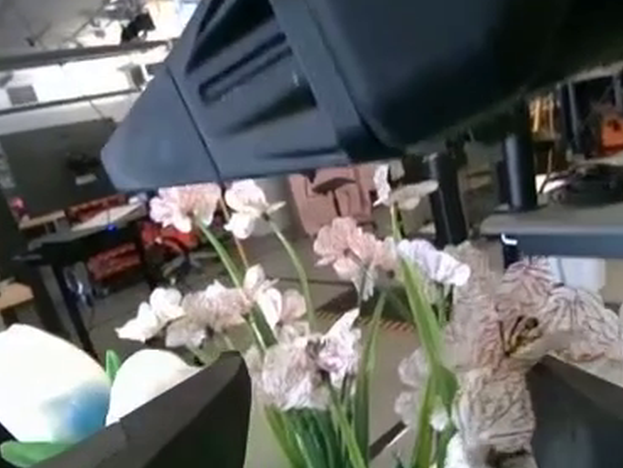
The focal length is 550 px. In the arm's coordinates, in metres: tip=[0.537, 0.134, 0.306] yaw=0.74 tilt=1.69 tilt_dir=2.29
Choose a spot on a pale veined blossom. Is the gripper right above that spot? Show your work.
Pale veined blossom: pixel (183, 205)
Where the gripper would land: (389, 375)
Offset right in the image: about -0.081 m
Offset up in the image: about 0.163 m
Image right, in the arm's axes = (cos(yaw), sin(yaw)) = (cos(0.74), sin(0.74)) = (0.738, 0.674)
Image up, in the arm's axes = (-sin(yaw), cos(yaw)) = (-0.674, 0.738)
Move = offset right * image right + offset up * image up = -0.081 * (0.738, 0.674) + 0.163 * (-0.674, 0.738) = (-0.170, 0.066) m
Target = tip + move = (0.537, 0.134) + (-0.170, 0.066) = (0.367, 0.200) m
Length of the move = sqrt((-0.170)^2 + 0.066^2) = 0.182 m
Lined up (within 0.02 m)? 0.182 >= 0.02, so no
